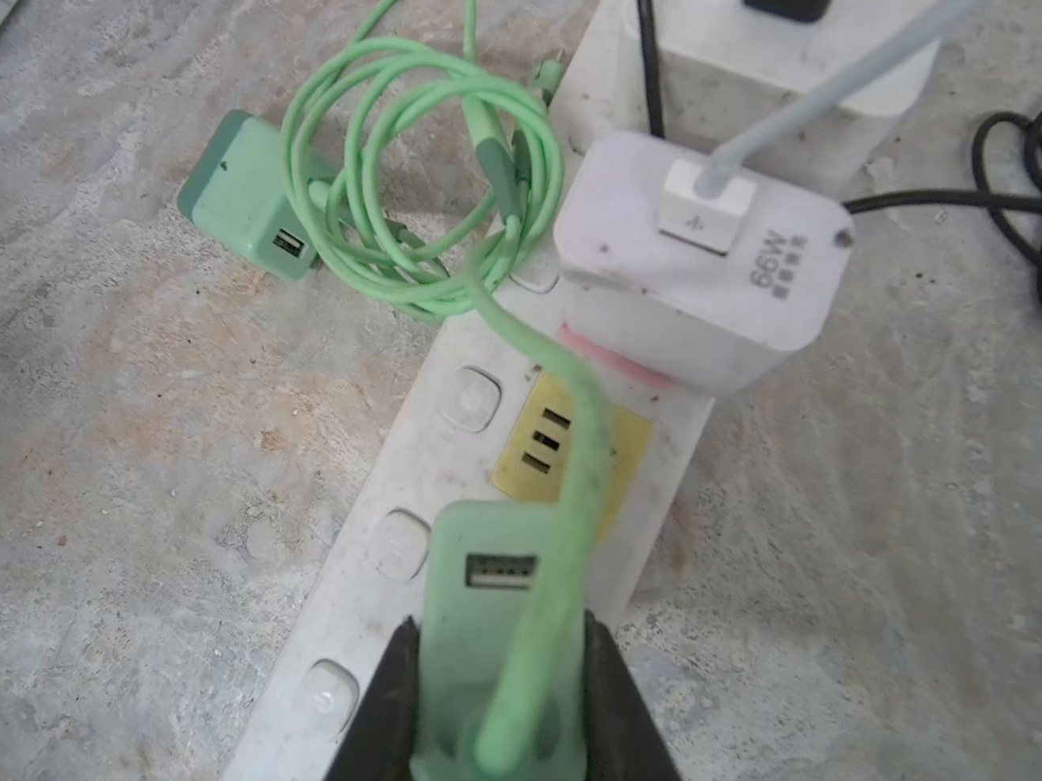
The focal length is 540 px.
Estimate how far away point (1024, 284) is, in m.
0.166
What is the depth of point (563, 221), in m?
0.105
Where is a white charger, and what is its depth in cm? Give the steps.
Pixel: (704, 315)
Endpoints: (557, 220), (827, 316)
Size in pixels = sqrt((827 - 557)**2 + (316 - 220)**2) = 287 px
True size ~ 5.1 cm
Depth = focal length * true size / size in pixels = 540 * 5.1 / 287 = 9.6 cm
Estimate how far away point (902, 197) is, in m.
0.174
